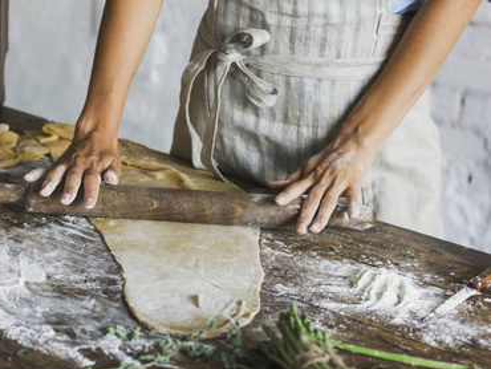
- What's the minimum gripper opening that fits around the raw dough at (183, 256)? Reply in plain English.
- It measures about 14.7 centimeters.
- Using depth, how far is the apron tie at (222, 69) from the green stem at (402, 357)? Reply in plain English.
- They're about 45.4 centimeters apart.
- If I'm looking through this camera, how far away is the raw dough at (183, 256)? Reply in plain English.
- Depth: 100.0 centimeters.
